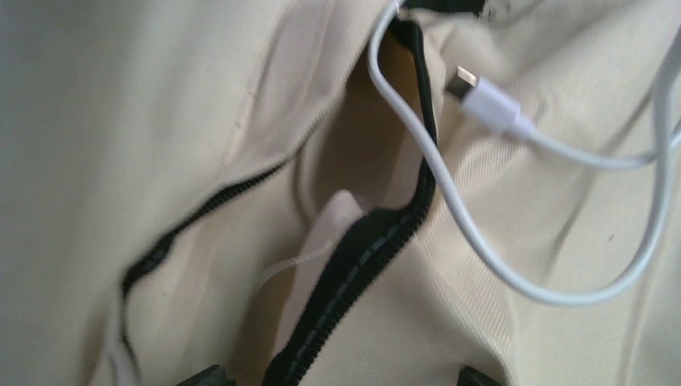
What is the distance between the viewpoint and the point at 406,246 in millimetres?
95

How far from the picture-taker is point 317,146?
136 millimetres

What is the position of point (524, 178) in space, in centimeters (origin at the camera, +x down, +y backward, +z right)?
(-0.6, -11.7, 6.1)

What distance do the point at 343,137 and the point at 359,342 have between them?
74 millimetres

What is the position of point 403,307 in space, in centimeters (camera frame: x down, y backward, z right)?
(3.1, -9.8, 1.7)

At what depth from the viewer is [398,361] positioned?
10.0 centimetres

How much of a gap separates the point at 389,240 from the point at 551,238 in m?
0.072

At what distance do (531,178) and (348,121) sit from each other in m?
0.068

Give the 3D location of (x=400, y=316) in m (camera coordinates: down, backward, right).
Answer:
(0.034, -0.099, 0.016)

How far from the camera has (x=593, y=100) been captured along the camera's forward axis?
0.122 metres

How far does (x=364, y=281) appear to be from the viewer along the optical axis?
0.299ft

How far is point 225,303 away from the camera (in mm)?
125

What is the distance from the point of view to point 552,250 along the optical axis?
0.126 m

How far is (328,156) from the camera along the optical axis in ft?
0.446

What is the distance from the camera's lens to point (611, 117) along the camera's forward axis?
125mm
